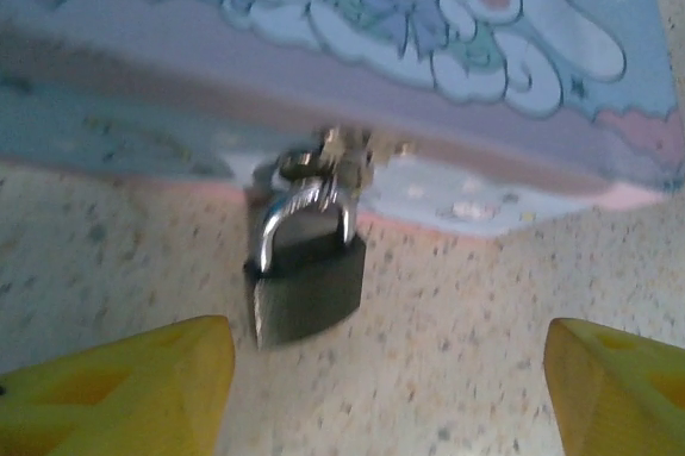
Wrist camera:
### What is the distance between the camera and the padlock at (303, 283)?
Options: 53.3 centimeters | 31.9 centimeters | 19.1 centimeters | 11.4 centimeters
11.4 centimeters

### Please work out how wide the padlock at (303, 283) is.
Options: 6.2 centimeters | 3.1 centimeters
3.1 centimeters

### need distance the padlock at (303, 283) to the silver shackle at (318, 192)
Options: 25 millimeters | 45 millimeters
25 millimeters

